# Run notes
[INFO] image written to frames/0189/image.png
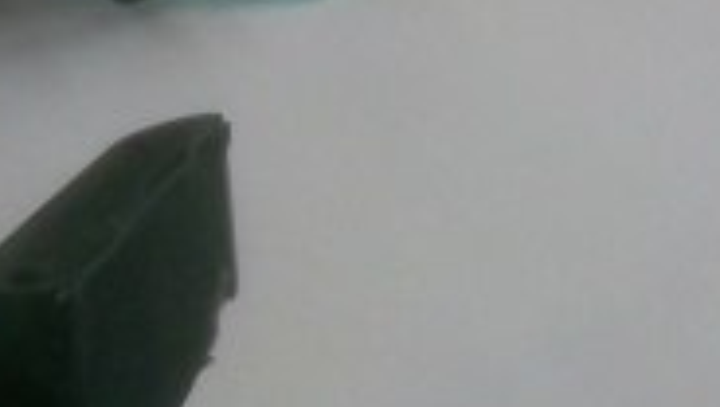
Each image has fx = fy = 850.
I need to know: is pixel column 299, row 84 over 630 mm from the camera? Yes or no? no
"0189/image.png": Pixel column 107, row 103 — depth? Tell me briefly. About 350 mm.
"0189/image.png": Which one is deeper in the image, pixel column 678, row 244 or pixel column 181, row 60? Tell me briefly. Pixel column 181, row 60 is more distant.
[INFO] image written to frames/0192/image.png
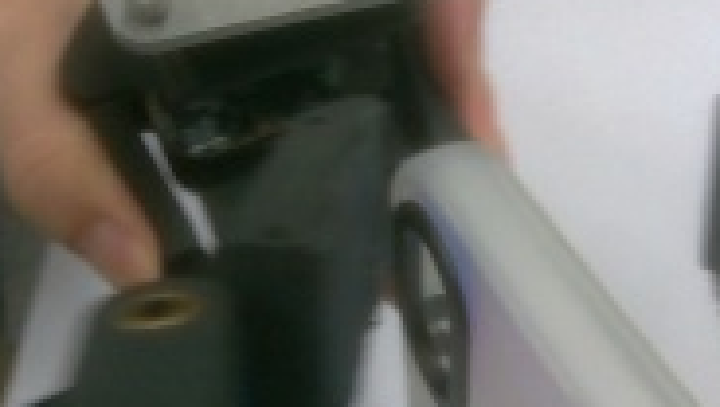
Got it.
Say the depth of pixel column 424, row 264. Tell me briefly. Roughly 101 mm from the viewpoint.
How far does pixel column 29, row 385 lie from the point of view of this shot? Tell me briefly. I'd estimate 313 mm.
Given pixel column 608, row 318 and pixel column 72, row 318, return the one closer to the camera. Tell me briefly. Pixel column 608, row 318 is nearer.
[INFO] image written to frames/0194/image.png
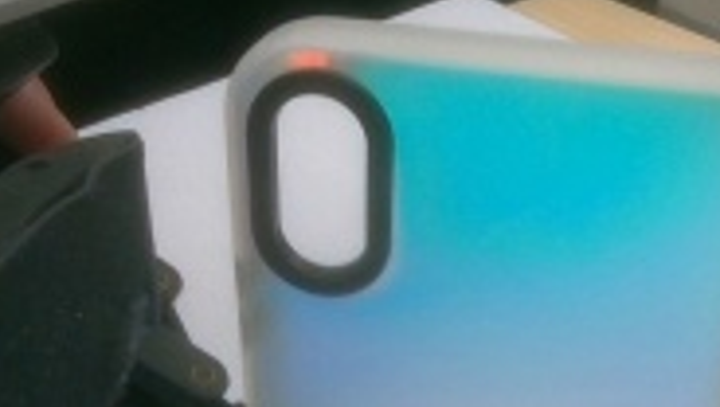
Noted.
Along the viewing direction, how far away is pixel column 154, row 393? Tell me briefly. Roughly 172 mm from the viewpoint.
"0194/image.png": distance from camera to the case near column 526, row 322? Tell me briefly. Close to 97 mm.
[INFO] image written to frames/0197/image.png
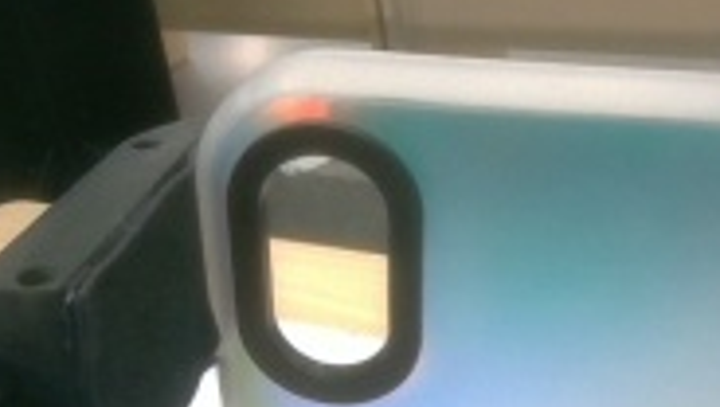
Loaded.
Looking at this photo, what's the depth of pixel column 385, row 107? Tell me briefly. I'd say 74 mm.
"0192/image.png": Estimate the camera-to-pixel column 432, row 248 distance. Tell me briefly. Somewhere near 97 mm.
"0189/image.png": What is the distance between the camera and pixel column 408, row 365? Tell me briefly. Roughly 247 mm.
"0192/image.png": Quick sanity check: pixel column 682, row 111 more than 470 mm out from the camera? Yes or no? no
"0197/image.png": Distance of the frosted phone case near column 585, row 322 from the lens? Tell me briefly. 80 mm or so.
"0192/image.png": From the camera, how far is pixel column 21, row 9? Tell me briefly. 170 mm from the camera.
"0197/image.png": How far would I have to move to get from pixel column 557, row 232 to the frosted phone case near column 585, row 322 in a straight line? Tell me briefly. It's about 10 mm.
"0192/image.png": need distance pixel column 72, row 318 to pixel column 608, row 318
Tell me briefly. I get 283 mm.
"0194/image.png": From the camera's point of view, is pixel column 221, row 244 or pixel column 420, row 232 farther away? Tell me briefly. That would be pixel column 221, row 244.
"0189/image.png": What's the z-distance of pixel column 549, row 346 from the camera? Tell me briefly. 249 mm from the camera.
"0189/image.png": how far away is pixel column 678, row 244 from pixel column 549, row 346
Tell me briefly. Estimated: 64 mm.
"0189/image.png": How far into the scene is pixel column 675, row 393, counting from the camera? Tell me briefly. Roughly 234 mm.
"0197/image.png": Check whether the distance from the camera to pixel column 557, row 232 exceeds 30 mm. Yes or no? yes
